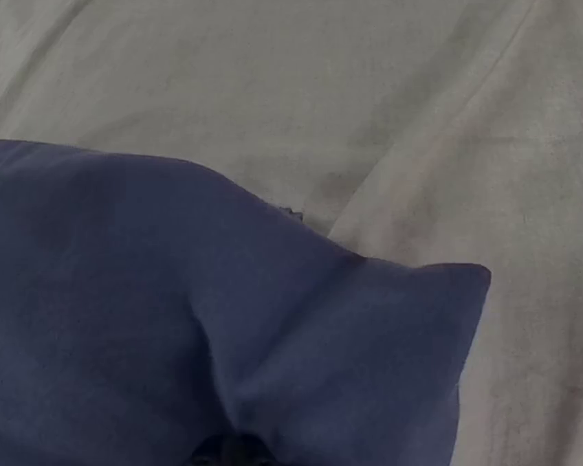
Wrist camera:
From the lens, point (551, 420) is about 96 millimeters away.
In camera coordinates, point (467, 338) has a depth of 104 millimeters.
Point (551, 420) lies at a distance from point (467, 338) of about 41 millimeters.
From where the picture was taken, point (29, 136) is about 193 millimeters away.
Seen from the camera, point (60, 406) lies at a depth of 105 millimeters.
